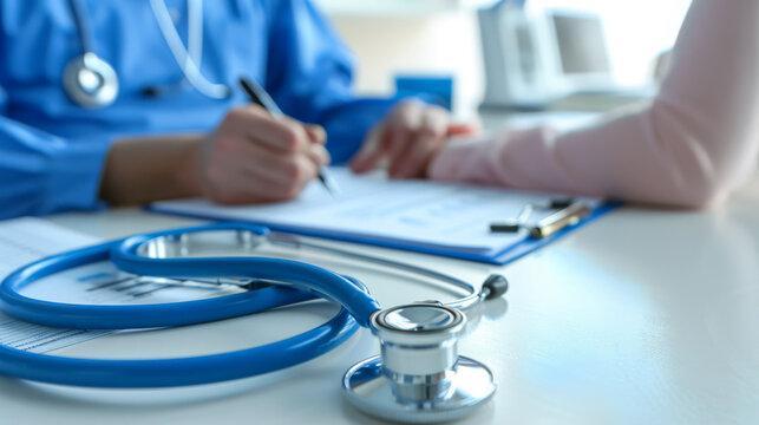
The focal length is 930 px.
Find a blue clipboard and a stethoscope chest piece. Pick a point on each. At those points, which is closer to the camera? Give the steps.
Blue clipboard: pixel (478, 257), depth: about 53.9 cm
Stethoscope chest piece: pixel (90, 82), depth: about 85.7 cm
Depths: 53.9 < 85.7
Answer: blue clipboard
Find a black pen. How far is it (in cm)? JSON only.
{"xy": [277, 112], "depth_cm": 76.1}
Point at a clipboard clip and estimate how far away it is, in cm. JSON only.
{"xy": [545, 223], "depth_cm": 58.6}
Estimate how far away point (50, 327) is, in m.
0.44
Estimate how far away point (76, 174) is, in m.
0.71
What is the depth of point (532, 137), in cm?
72.1
